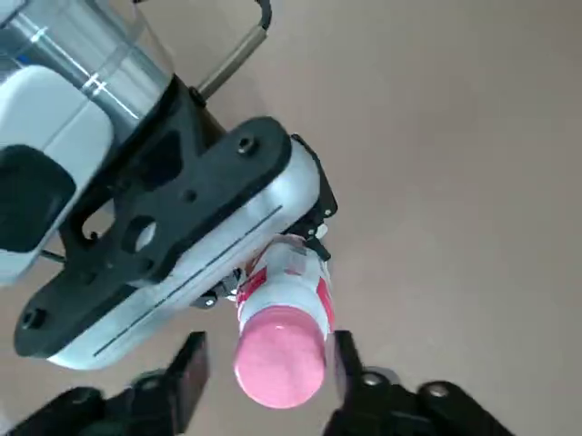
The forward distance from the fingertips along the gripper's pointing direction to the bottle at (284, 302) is 1.2 centimetres.
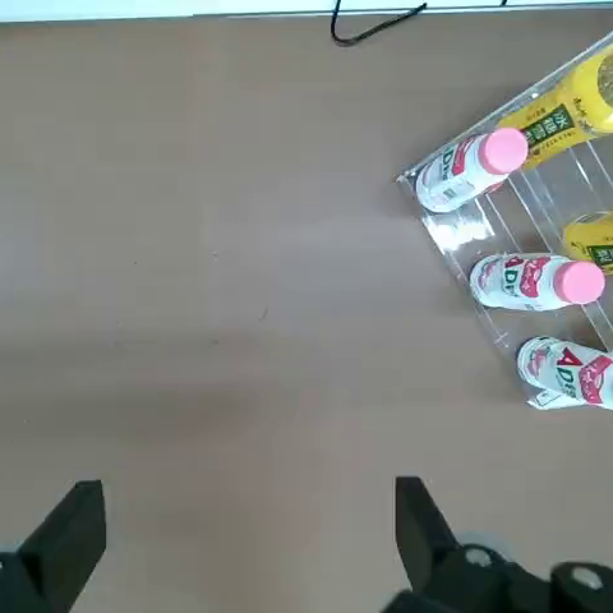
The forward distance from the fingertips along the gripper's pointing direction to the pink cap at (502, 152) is 30.4 centimetres.
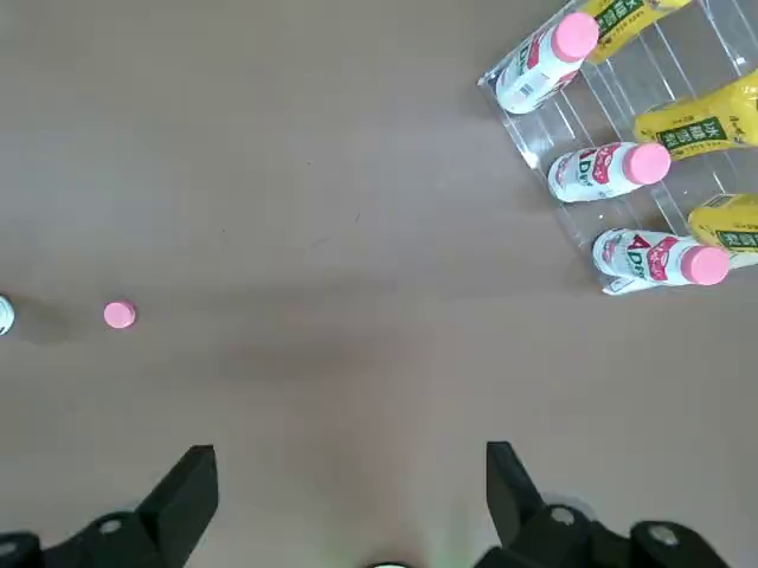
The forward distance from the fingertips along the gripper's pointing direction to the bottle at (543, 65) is 33.6 centimetres.
